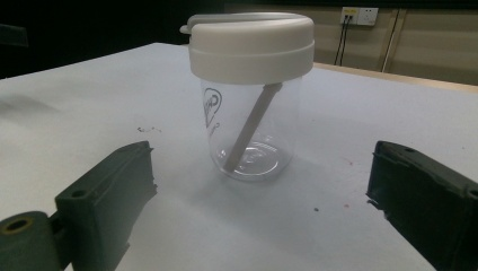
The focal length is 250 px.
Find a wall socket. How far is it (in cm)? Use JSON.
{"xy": [364, 14], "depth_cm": 123.4}
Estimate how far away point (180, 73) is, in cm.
43.3
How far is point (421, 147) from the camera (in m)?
0.23
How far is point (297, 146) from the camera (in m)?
0.24
